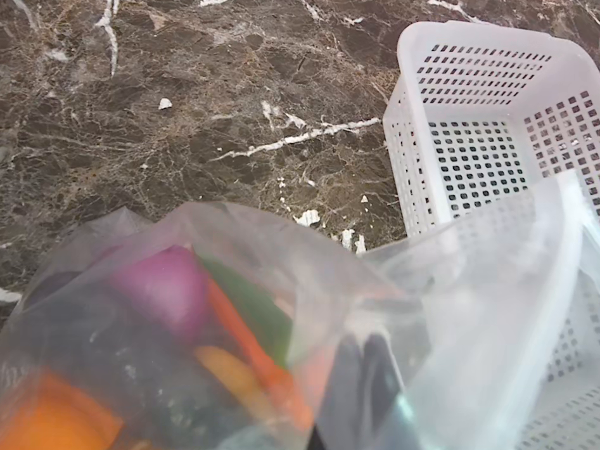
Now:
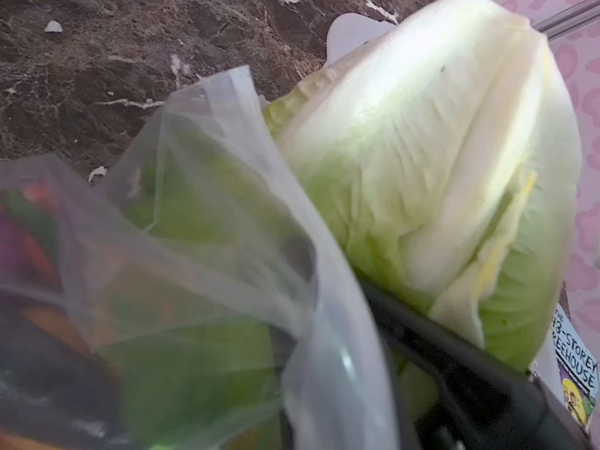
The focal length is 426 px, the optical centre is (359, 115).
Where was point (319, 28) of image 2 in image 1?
[387, 39]
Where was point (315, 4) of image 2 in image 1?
[378, 17]
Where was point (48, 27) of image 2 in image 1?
[161, 105]
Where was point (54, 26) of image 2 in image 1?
[165, 102]
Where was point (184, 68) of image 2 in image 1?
[274, 111]
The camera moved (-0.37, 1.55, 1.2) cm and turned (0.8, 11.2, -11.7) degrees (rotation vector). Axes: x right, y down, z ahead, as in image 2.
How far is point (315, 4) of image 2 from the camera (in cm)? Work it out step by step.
In image 1: (378, 17)
Lens distortion: small, but non-square pixels can throw off triangulation
Estimated depth ≈ 48.6 cm
